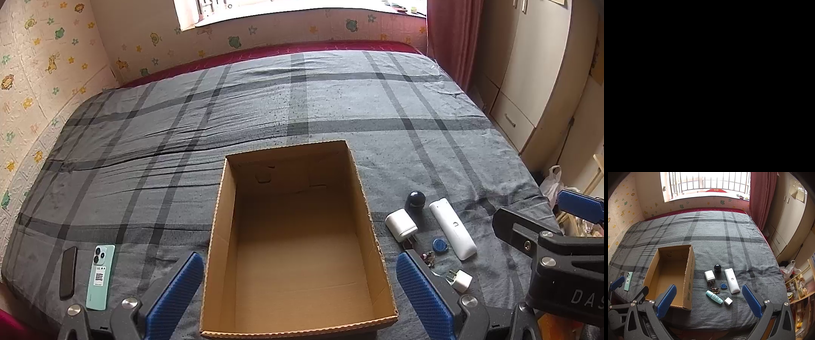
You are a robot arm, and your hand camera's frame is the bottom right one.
The white remote located at (x=731, y=280) has a depth from the camera of 37 cm.
The white charger located at (x=709, y=275) has a depth from the camera of 39 cm.
The teal tube located at (x=714, y=297) has a depth from the camera of 33 cm.
The spot at (x=745, y=262) has a depth from the camera of 45 cm.
The small white plug located at (x=728, y=300) has a depth from the camera of 31 cm.
The bed located at (x=724, y=236) has a depth from the camera of 59 cm.
The spot at (x=730, y=213) lies at roughly 83 cm from the camera.
